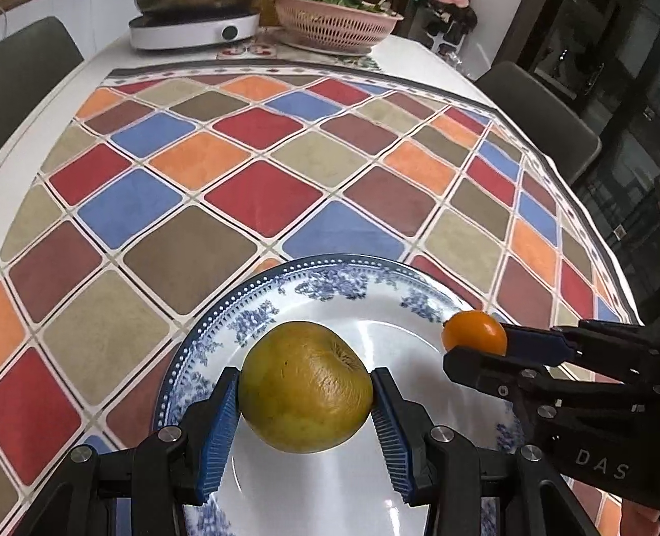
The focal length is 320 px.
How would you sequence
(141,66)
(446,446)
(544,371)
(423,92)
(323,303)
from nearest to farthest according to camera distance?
(446,446), (544,371), (323,303), (141,66), (423,92)

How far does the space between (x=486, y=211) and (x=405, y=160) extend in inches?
3.91

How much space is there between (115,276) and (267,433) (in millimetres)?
147

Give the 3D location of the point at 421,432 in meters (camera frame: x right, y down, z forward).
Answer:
(0.027, 0.046, 0.079)

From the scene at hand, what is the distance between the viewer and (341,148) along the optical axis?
0.292 meters

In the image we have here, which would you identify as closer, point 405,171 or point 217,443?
point 217,443

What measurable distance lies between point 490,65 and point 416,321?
189.0 cm

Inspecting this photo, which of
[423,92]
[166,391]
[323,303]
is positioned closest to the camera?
[166,391]

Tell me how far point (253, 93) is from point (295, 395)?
1.176 feet

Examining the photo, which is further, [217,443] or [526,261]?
[526,261]

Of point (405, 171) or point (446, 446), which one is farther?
point (405, 171)

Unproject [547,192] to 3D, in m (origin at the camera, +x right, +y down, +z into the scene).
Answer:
(0.330, -0.120, 0.385)

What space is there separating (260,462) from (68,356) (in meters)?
0.128

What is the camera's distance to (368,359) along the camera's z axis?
0.568 feet

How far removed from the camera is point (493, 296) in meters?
0.231

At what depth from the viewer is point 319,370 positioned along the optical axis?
0.318 feet

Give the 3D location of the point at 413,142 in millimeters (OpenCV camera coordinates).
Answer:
(98, -146, 336)

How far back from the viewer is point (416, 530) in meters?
0.121

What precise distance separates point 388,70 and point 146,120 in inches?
17.19

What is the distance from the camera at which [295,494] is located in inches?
4.84

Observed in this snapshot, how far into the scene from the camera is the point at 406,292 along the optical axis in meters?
0.197

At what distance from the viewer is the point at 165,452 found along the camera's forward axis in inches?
2.39

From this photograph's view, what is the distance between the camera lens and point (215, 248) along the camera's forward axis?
0.645 feet
